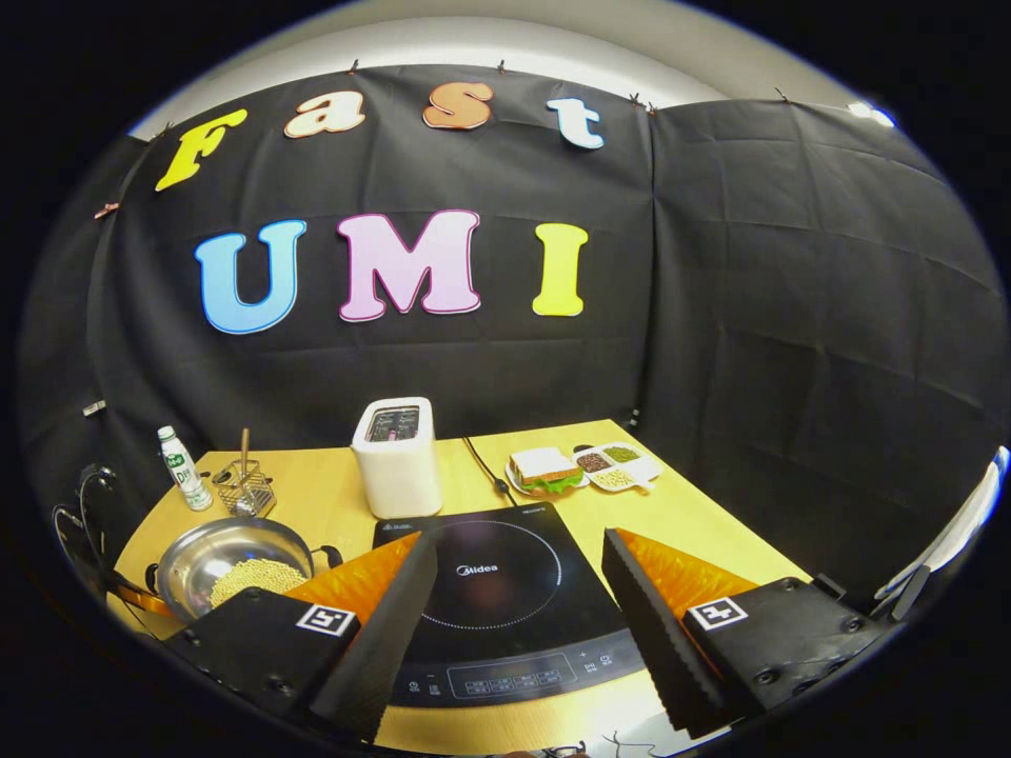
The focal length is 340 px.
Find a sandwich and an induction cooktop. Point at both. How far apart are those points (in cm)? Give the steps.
Sandwich: pixel (548, 472), depth: about 56.3 cm
Induction cooktop: pixel (519, 638), depth: about 24.1 cm
Offset across the image: about 12.4 cm
Depth offset = 56.3 - 24.1 = 32.2 cm
Distance = sqrt(offset across the image^2 + depth offset^2) = sqrt(12.4^2 + 32.2^2) = 34.5 cm
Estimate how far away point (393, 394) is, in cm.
85.2
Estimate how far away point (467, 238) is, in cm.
78.9
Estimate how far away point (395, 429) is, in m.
0.512
